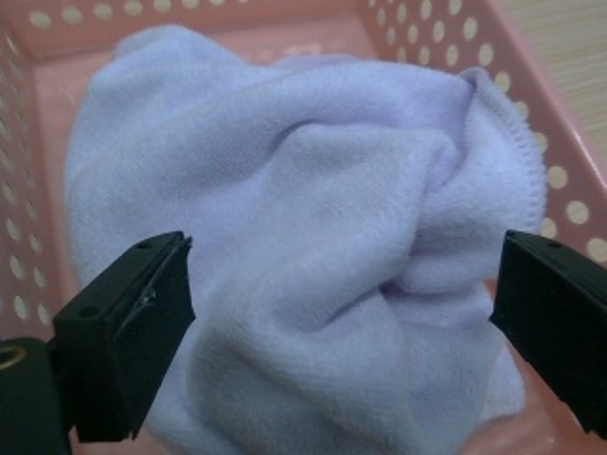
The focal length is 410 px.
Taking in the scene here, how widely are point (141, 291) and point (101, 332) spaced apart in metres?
0.013

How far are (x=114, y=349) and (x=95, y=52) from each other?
0.219 meters

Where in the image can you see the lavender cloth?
[310,218]

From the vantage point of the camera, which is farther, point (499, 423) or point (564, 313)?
point (499, 423)

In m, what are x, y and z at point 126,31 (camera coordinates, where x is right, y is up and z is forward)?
(-0.098, 0.109, 0.226)

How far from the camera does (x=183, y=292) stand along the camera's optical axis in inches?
3.63

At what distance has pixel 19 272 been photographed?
0.150 meters

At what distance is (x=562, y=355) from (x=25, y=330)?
16.0 cm

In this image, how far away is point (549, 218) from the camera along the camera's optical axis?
162 mm

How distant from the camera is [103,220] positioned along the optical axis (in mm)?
148

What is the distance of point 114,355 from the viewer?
6.5 cm

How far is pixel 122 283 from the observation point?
7.4 cm

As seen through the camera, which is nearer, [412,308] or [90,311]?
[90,311]

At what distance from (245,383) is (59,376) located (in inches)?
2.90

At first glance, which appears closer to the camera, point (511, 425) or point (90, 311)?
point (90, 311)

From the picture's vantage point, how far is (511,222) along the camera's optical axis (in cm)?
12.1

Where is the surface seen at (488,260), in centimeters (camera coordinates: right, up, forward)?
(5.7, -1.0, 12.6)

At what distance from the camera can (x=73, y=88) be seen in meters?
0.218
